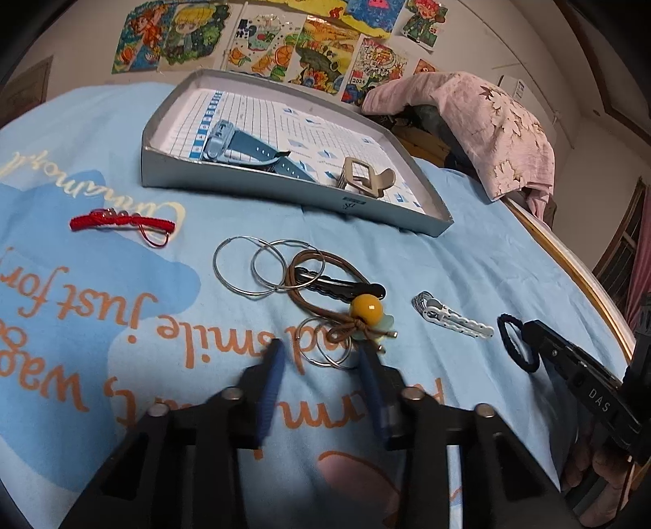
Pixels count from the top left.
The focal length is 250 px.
What's the spatial distance between the white clip located at x=456, y=320 and the yellow bead located at x=367, y=307, in mm?
79
What's the spatial distance between the black barrette located at x=346, y=287 and the tray located at x=285, y=191, in mm?
98
What's the spatial distance between the blue watch located at x=228, y=143 and the point at x=220, y=190, in mm?
38
What's the spatial distance between the point at x=126, y=331 and the point at x=192, y=91, in mm?
329
